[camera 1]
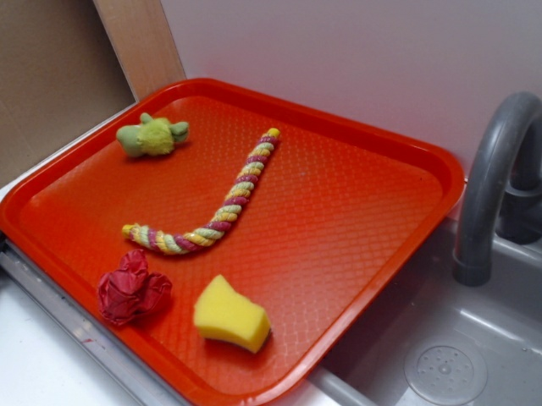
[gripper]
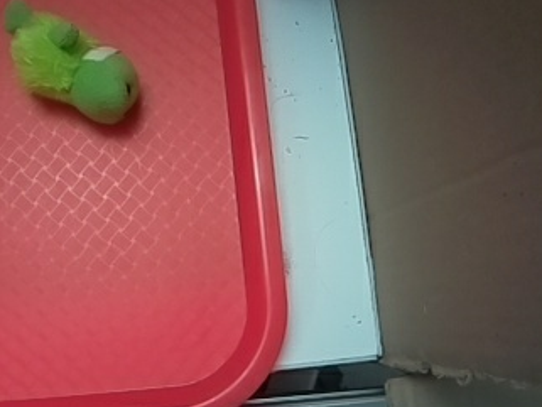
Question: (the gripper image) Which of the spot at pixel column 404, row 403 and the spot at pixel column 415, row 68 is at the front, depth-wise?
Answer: the spot at pixel column 415, row 68

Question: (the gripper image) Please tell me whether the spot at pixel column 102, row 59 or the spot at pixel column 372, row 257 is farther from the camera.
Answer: the spot at pixel column 372, row 257

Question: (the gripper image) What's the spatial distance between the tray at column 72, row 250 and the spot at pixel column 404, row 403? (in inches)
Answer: 7.9 in

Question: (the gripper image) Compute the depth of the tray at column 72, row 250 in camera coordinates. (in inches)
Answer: 11.6 in

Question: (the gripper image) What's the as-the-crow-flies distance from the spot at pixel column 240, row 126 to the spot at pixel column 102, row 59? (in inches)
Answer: 3.2 in

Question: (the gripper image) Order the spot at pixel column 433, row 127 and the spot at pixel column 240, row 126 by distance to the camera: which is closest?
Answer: the spot at pixel column 433, row 127

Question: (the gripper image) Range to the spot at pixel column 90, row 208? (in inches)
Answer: 11.9 in

